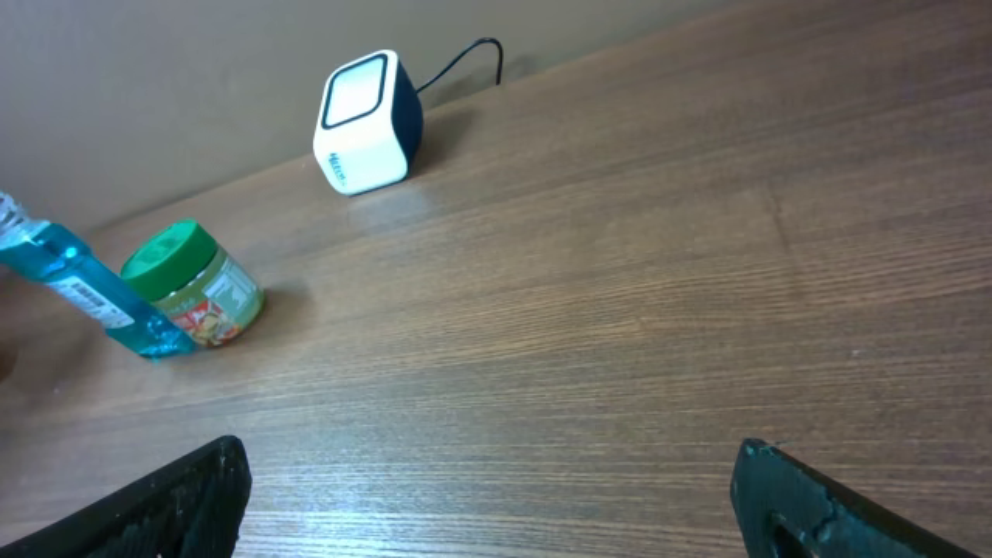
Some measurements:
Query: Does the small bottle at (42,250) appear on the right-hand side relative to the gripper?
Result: No.
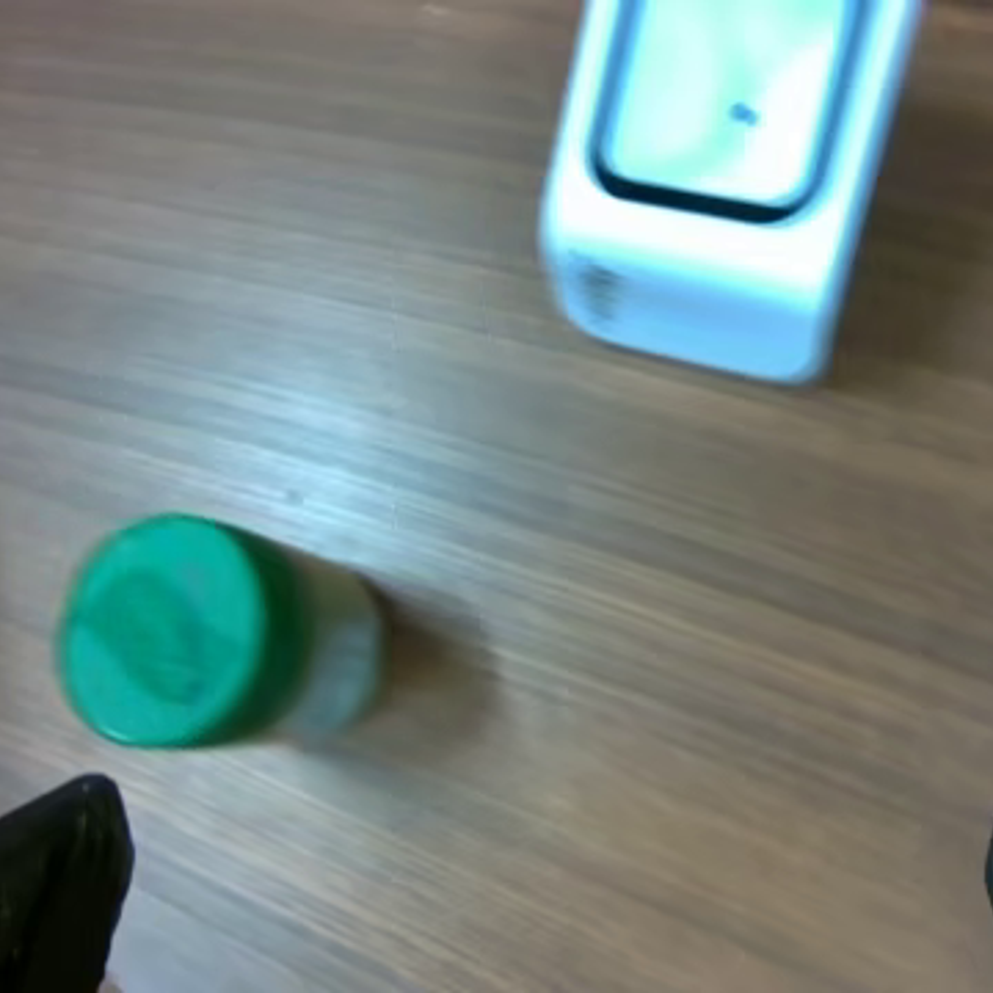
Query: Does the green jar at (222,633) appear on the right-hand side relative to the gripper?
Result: No.
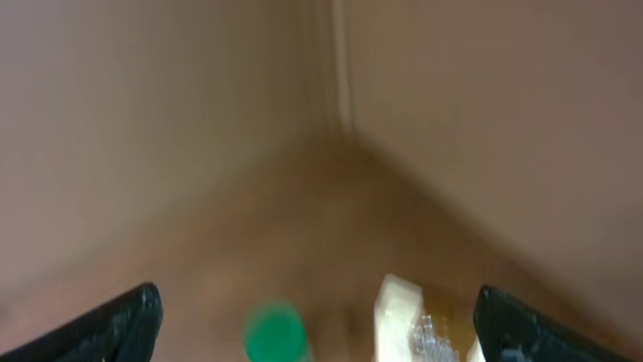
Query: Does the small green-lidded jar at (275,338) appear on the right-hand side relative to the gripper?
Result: No.
